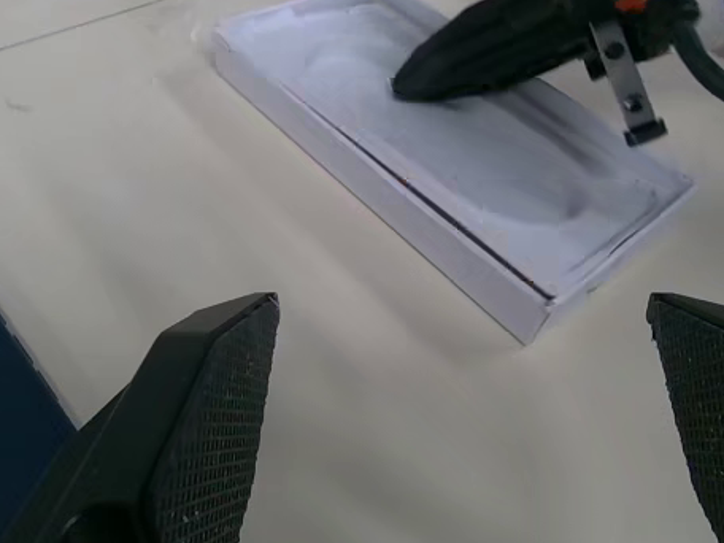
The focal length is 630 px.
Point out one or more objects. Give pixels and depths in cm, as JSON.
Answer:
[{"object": "white box", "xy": [527, 299], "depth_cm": 19.0}]

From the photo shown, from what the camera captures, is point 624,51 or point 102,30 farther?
point 102,30

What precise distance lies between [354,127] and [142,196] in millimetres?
84

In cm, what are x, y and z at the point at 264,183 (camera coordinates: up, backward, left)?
(3.3, -23.3, 3.6)

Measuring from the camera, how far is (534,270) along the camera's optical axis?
0.687ft

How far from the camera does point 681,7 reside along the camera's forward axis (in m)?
0.16

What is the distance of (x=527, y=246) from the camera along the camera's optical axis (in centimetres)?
21.6

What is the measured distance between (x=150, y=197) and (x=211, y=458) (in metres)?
0.17

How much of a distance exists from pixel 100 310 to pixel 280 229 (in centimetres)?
6.2

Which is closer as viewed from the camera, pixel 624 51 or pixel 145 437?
pixel 145 437

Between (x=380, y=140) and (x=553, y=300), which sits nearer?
(x=553, y=300)

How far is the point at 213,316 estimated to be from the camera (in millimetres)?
90

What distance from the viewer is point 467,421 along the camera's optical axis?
0.582 ft

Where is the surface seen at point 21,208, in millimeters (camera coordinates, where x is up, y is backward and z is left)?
(21, -217, 114)

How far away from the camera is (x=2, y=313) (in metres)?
0.19

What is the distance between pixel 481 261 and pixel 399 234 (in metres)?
0.04

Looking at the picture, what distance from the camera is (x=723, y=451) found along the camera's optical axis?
0.08 m

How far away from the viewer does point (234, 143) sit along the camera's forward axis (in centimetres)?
24.6
